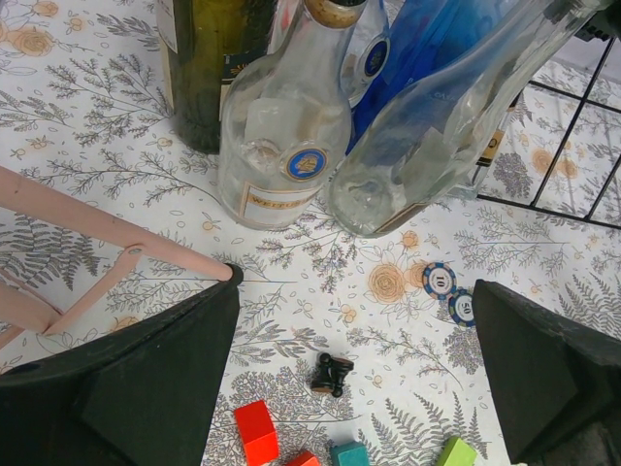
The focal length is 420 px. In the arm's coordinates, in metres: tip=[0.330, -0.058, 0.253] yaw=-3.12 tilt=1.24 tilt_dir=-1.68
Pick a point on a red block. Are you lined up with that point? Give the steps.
Red block: pixel (258, 434)
Where the gripper would land if it went straight down: (262, 345)
Offset right in the image ≈ 0.000 m
Offset up in the image ≈ -0.069 m
Image right, in the arm's axes = (cos(yaw), sin(yaw)) = (cos(-3.12), sin(-3.12)) = (-1.000, -0.022)
Image up, in the arm's axes = (-sin(yaw), cos(yaw)) = (0.022, -1.000)
Move = offset right × image right + offset up × image up = 0.000 × (-1.000, -0.022) + (-0.069) × (0.022, -1.000) = (-0.002, 0.069) m
Target = tip + move = (0.330, -0.058) + (-0.002, 0.069) = (0.328, 0.011) m
Length of the move = √((-0.002)² + 0.069²) = 0.069 m
Lined up (within 0.02 m)? 0.069 ≥ 0.02, so no
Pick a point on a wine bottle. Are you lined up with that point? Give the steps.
Wine bottle: pixel (215, 31)
Where the gripper would land if it went straight down: (262, 345)
Offset right in the image ≈ -0.064 m
Offset up in the image ≈ 0.168 m
Image right, in the arm's axes = (cos(yaw), sin(yaw)) = (cos(-3.12), sin(-3.12)) = (-1.000, -0.022)
Image up, in the arm's axes = (-sin(yaw), cos(yaw)) = (0.022, -1.000)
Move = offset right × image right + offset up × image up = -0.064 × (-1.000, -0.022) + 0.168 × (0.022, -1.000) = (0.068, -0.167) m
Target = tip + move = (0.330, -0.058) + (0.068, -0.167) = (0.398, -0.225) m
Length of the move = √(0.068² + (-0.167)²) = 0.180 m
Lined up (within 0.02 m)? 0.180 ≥ 0.02, so no
